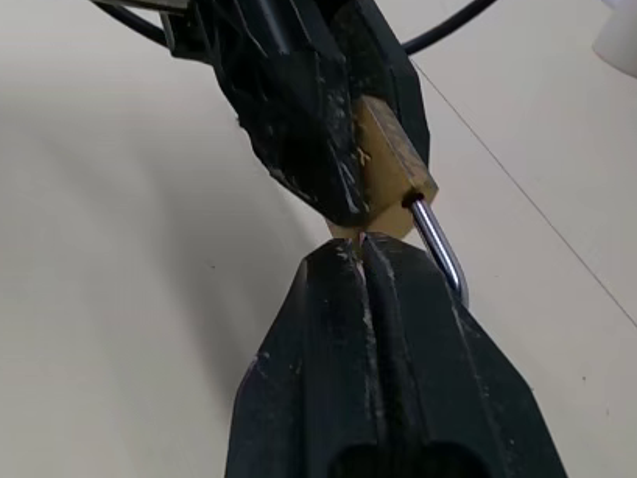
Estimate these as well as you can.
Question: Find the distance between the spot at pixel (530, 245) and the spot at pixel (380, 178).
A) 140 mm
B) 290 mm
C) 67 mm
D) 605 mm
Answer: B) 290 mm

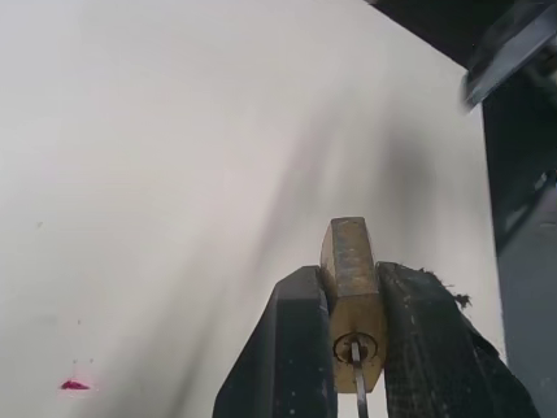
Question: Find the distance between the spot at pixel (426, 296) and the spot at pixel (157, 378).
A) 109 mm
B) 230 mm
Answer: A) 109 mm

